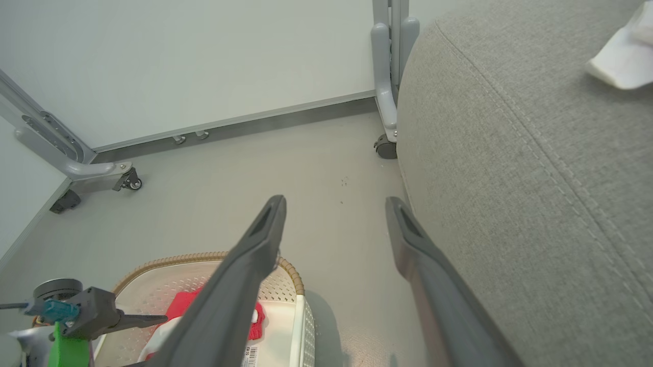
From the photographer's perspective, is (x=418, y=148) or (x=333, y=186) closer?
(x=418, y=148)

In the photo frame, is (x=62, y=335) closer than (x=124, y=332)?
Yes

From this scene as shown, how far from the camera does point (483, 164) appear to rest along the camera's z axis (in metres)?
0.179

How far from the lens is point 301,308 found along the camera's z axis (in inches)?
10.68

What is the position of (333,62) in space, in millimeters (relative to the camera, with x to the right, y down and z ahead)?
(19, -297, 620)

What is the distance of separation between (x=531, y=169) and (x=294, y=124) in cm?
69.0

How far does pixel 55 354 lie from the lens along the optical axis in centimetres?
18.4

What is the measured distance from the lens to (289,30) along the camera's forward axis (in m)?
0.563

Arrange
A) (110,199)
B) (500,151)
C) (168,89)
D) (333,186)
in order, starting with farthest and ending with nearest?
(110,199)
(168,89)
(333,186)
(500,151)

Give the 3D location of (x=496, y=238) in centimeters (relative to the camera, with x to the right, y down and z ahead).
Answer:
(11.0, 3.7, 16.1)

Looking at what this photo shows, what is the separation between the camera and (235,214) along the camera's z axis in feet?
1.939

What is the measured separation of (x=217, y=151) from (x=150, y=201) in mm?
230

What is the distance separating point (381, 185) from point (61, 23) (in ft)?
2.656

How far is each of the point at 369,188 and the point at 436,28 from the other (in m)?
0.332

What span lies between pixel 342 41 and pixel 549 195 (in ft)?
1.863

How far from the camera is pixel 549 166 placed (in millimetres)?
140

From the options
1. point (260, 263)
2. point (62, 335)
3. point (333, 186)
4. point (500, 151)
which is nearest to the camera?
point (260, 263)

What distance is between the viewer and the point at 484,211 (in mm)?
172

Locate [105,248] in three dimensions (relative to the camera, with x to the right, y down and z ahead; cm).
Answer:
(-55.9, 17.0, 61.3)

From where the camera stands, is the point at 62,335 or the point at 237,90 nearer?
the point at 62,335

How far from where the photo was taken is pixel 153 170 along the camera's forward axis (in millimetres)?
779

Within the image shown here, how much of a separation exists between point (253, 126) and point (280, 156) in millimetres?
201

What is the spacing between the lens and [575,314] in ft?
0.366
